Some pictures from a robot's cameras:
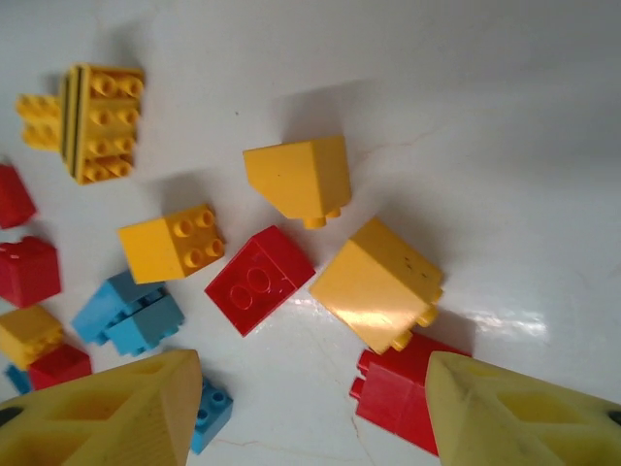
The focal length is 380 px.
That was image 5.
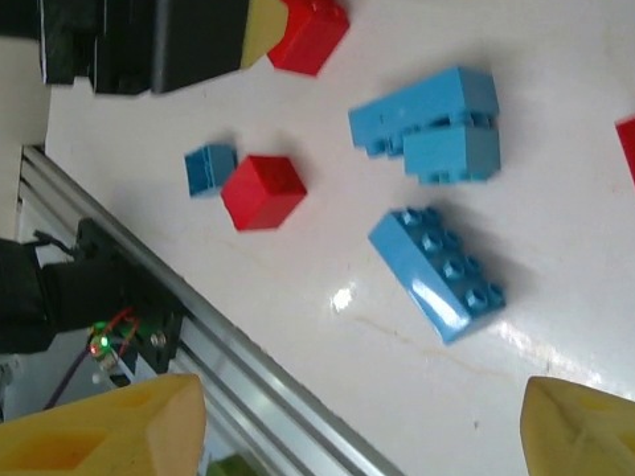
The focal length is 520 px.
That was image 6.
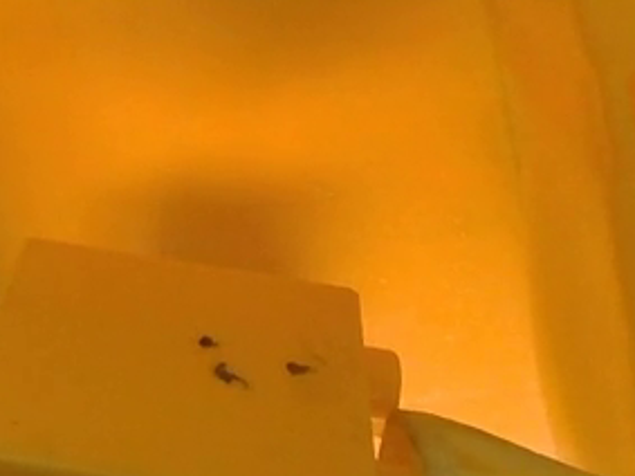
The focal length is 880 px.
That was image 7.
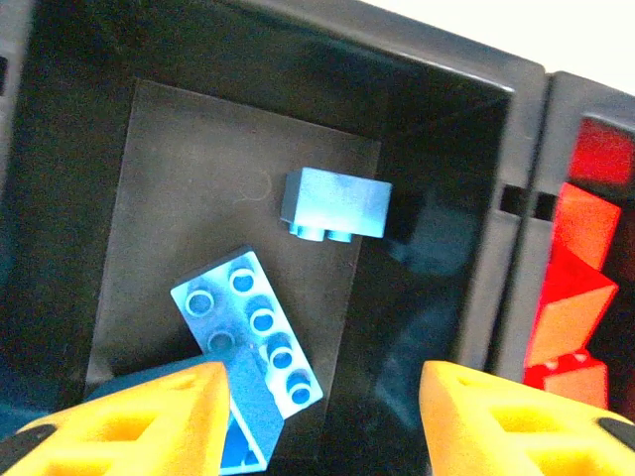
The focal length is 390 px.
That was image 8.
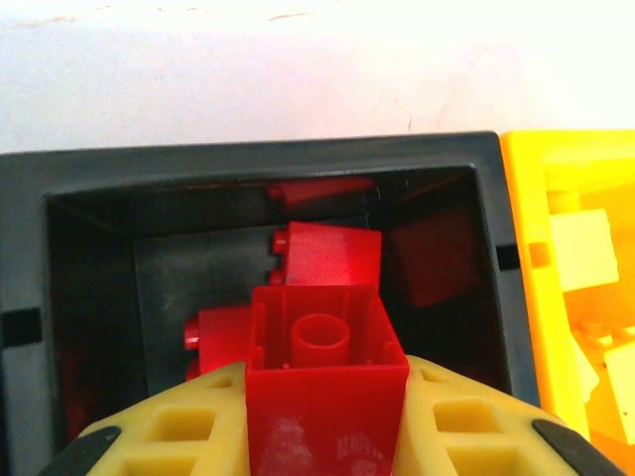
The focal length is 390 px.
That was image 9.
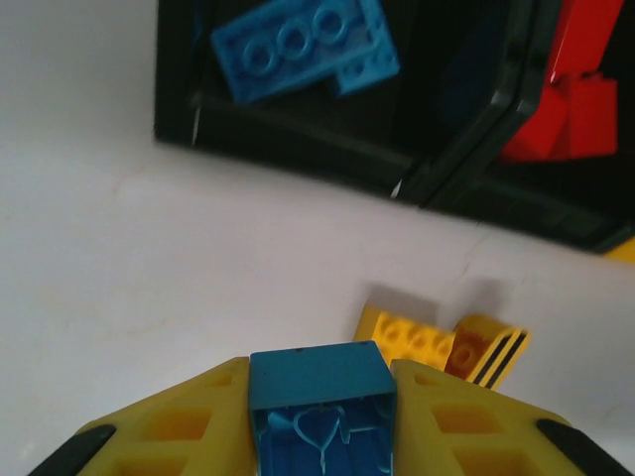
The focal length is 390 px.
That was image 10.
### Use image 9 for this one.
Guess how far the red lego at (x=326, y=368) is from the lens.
The red lego at (x=326, y=368) appears at a camera distance of 7.2 cm.

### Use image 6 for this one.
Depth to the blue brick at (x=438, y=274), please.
Along the camera's viewing axis, the blue brick at (x=438, y=274) is 22.3 cm out.

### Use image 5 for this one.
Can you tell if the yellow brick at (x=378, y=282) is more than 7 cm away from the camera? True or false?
true

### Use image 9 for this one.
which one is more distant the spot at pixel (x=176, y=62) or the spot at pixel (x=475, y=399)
Between the spot at pixel (x=176, y=62) and the spot at pixel (x=475, y=399), the greater distance from the camera belongs to the spot at pixel (x=176, y=62).

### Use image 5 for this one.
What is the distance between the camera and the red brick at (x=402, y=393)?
From where the picture was taken, the red brick at (x=402, y=393) is about 15.1 cm away.

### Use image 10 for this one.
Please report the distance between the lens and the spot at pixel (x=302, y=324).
The depth of the spot at pixel (x=302, y=324) is 20.4 cm.

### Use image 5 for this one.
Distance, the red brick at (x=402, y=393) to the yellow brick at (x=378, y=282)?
The straight-line distance between the red brick at (x=402, y=393) and the yellow brick at (x=378, y=282) is 4.8 cm.

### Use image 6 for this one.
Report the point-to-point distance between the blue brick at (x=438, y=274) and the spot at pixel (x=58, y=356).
The blue brick at (x=438, y=274) and the spot at pixel (x=58, y=356) sit about 56.6 cm from each other.

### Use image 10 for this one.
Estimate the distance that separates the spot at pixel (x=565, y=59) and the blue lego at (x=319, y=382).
Going straight from the spot at pixel (x=565, y=59) to the blue lego at (x=319, y=382) covers 21.2 cm.

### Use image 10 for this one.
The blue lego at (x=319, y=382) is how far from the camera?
The blue lego at (x=319, y=382) sits 8.3 cm from the camera.

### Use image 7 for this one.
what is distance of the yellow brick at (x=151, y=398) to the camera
The distance from the camera to the yellow brick at (x=151, y=398) comes out to 8.5 cm.

